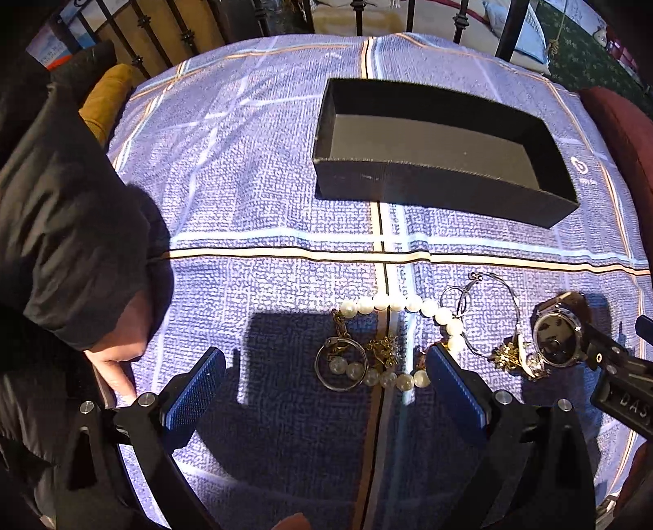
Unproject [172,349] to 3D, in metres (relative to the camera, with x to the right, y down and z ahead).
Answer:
(-0.110, 0.053, 0.148)

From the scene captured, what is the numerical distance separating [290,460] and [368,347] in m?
0.085

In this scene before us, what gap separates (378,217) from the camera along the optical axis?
0.167 m

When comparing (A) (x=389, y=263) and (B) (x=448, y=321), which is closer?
(B) (x=448, y=321)

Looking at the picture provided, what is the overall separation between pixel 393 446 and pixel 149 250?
0.232 m

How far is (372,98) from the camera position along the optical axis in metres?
0.173

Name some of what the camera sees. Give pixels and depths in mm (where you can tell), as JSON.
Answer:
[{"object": "pearl bracelet", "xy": [402, 304]}, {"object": "thin wire hoop", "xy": [488, 314]}, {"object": "key ring", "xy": [342, 364]}, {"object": "black box", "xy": [445, 135], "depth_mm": 182}, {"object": "small gold chain", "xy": [384, 350]}]

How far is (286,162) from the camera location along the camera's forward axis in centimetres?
18.2

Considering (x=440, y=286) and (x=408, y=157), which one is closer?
(x=440, y=286)

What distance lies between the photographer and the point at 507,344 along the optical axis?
0.125m

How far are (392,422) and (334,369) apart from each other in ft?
0.156

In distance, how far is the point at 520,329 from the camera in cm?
13.1

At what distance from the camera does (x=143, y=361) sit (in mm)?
148

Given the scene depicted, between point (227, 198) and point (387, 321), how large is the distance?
0.149 m

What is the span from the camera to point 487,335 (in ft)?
0.436

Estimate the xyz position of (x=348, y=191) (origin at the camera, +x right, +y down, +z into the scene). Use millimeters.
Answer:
(15, -56, 164)

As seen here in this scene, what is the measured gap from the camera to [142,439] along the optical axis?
44mm

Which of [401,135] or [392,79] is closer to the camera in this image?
[401,135]
